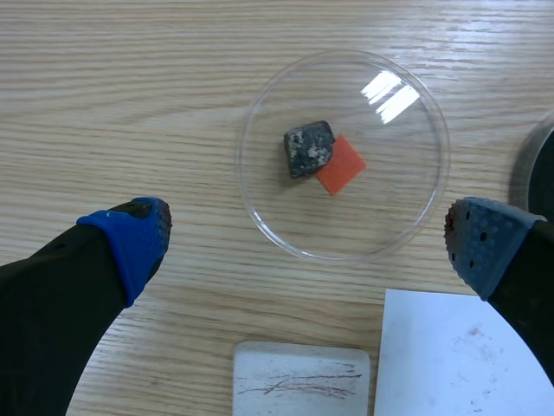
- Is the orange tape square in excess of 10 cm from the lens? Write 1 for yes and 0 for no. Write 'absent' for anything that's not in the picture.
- 1
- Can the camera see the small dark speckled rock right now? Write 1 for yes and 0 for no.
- 1
